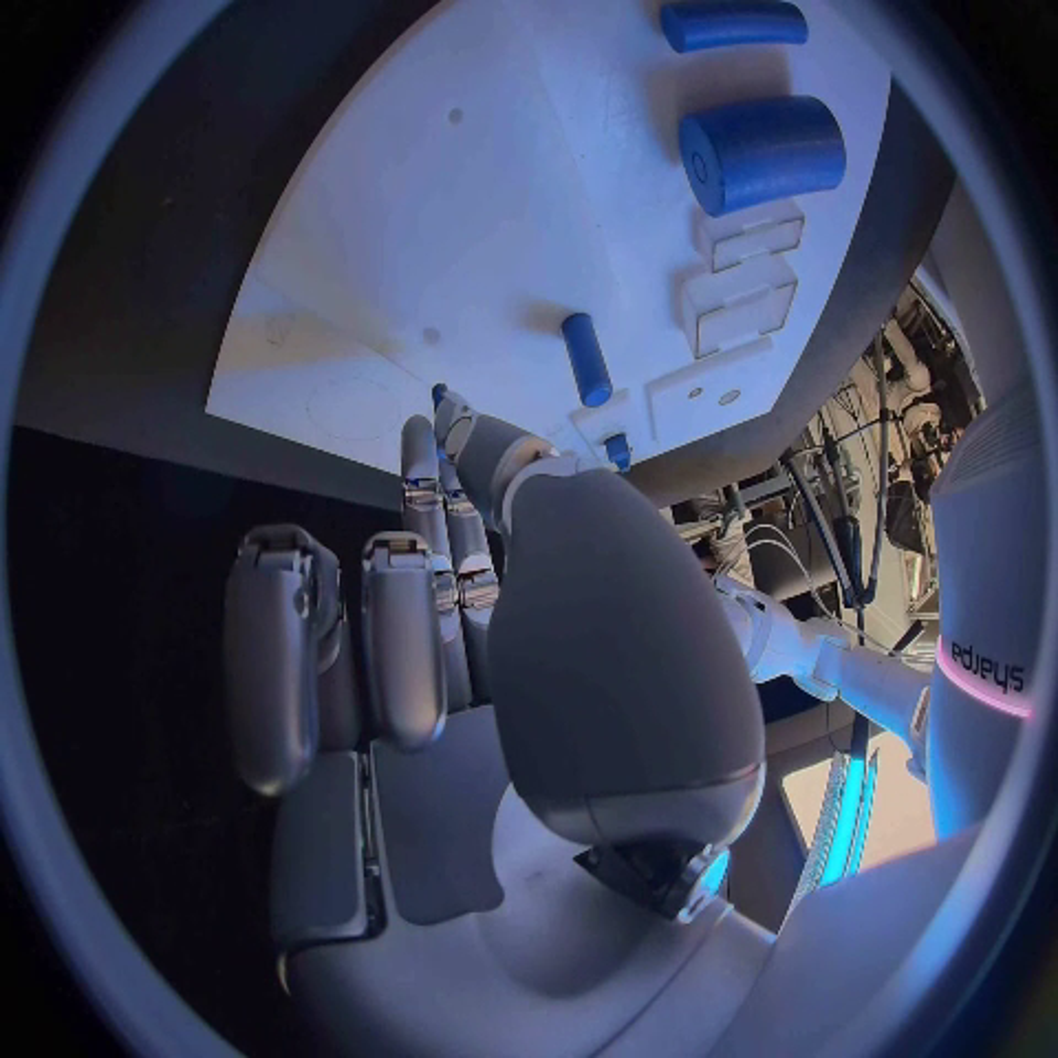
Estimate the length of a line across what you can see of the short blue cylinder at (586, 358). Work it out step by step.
True size ≈ 3.9 cm
Edges: (575, 316), (599, 403)
Apparent size = √((599 - 575)² + (403 - 316)²) = 90 px
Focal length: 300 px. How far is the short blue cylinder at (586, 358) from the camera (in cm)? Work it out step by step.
Depth = focal length × true size / apparent size = 300 × 3.9 / 90 = 13.0 cm
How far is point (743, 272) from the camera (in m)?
0.105
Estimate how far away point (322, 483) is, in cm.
23.5
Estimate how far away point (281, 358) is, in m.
0.115
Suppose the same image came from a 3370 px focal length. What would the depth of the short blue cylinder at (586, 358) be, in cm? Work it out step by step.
Depth = focal length × true size / apparent size = 3370 × 3.9 / 90 = 146.0 cm
